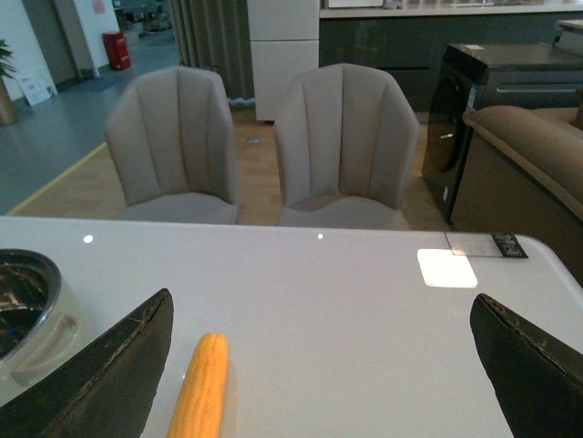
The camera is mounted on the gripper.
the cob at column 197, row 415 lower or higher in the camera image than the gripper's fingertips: lower
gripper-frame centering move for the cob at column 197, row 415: 108 millimeters to the left, 295 millimeters down
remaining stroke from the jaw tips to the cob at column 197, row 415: 150 millimeters
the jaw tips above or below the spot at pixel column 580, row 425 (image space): above
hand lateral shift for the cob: 108 millimeters to the left
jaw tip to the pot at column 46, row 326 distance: 389 millimeters
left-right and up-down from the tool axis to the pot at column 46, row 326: 264 millimeters to the left, 210 millimeters down
